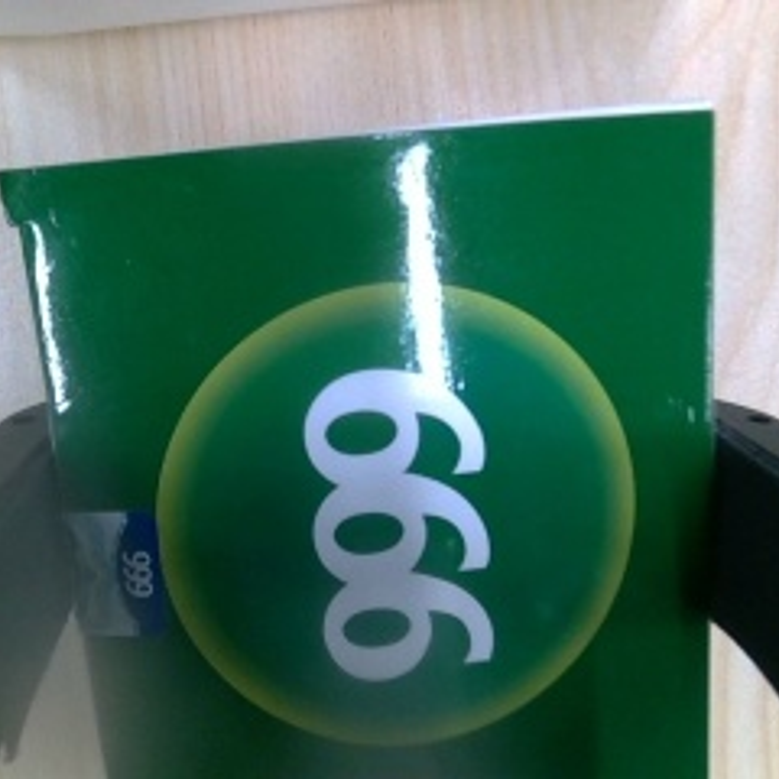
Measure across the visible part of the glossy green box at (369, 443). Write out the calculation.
Real size ≈ 7.2 cm
Edge pixels: (56, 443), (709, 443)
Size in the image = 709 − 56 = 653 px
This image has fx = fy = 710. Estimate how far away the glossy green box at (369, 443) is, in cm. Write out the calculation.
Distance from the camera = focal length × real size / size in the image = 710 × 7.2 / 653 = 7.8 cm
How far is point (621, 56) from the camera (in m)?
0.140
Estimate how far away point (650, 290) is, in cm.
7.3
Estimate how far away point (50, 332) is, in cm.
7.6
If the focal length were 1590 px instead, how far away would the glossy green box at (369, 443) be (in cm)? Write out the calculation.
Distance from the camera = focal length × real size / size in the image = 1590 × 7.2 / 653 = 17.5 cm
